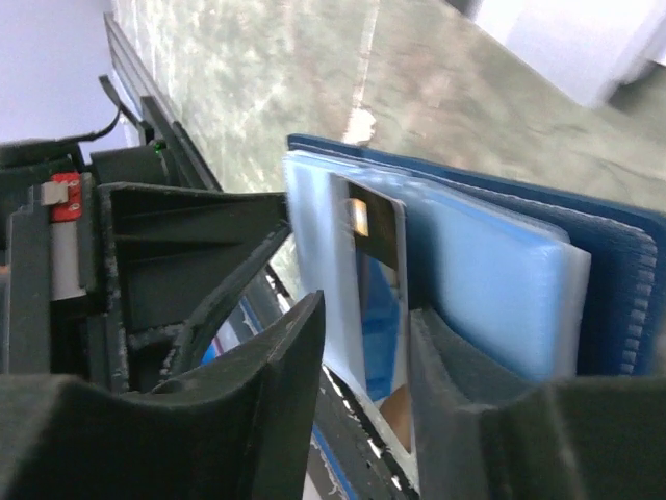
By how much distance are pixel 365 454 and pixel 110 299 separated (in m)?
0.14

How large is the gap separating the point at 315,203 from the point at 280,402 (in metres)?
0.08

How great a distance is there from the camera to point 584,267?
84 mm

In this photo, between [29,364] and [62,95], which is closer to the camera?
[29,364]

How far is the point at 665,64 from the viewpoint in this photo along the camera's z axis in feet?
0.22

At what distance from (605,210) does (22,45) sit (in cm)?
67.8

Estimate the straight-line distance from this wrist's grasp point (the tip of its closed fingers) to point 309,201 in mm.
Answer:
41

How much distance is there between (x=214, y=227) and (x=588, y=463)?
183 millimetres

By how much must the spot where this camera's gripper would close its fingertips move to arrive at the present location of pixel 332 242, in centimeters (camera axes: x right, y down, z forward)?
(-1.0, -2.1, 0.2)

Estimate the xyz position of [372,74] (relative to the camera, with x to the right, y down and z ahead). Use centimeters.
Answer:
(1.3, -5.6, 14.4)

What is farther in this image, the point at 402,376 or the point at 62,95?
the point at 62,95

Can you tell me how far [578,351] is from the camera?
0.09m

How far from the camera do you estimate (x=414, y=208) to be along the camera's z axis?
0.12m

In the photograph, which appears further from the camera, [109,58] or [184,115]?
[109,58]

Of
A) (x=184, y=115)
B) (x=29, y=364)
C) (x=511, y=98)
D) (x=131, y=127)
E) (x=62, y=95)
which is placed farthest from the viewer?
(x=62, y=95)

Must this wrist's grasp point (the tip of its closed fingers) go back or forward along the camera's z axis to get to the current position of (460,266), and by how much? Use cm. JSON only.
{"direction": "back", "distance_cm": 4.2}

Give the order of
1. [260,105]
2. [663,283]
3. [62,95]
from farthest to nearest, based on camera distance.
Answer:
1. [62,95]
2. [260,105]
3. [663,283]

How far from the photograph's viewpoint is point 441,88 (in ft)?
0.39

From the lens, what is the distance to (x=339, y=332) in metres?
0.16

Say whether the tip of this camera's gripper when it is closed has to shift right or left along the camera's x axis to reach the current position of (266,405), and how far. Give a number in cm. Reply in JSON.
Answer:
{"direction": "left", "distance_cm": 2.2}

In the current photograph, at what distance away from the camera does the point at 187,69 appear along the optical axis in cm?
33.2

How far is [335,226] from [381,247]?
0.02 meters

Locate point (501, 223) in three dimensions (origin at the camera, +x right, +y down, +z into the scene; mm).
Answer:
(36, -6, 94)

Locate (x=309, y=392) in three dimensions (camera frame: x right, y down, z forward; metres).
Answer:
(-0.006, 0.040, 0.128)

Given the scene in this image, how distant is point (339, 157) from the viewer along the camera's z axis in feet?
0.52

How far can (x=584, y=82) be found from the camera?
0.08 m

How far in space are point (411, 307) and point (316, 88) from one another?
9.7 centimetres
